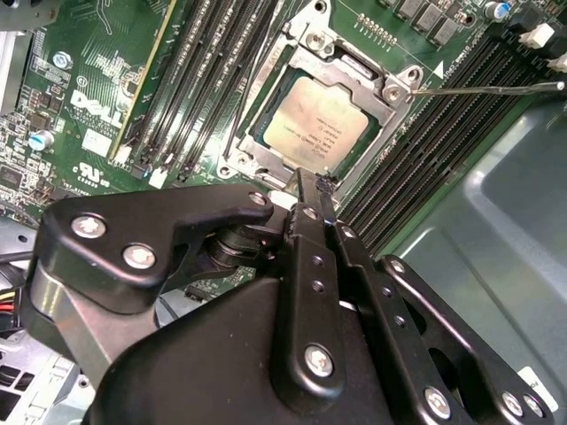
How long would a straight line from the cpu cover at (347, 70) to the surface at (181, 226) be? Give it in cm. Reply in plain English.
A string stretched from the cpu cover at (347, 70) to the surface at (181, 226) would measure 12.0 cm.

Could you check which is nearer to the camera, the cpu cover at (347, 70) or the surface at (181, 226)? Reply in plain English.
When the cpu cover at (347, 70) and the surface at (181, 226) are compared by distance to the camera, the closer is the surface at (181, 226).

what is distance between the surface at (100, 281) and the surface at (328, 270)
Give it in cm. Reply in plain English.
Straight-line distance, the surface at (100, 281) to the surface at (328, 270): 5.3 cm.

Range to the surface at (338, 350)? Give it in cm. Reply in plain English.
Measured from the camera, the surface at (338, 350) is 6.7 cm away.

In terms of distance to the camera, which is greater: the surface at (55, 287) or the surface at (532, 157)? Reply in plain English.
Checking the surface at (55, 287) against the surface at (532, 157), the farther from the camera turns out to be the surface at (532, 157).

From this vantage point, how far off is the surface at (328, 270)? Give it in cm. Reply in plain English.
The z-distance from the camera to the surface at (328, 270) is 9.1 cm.

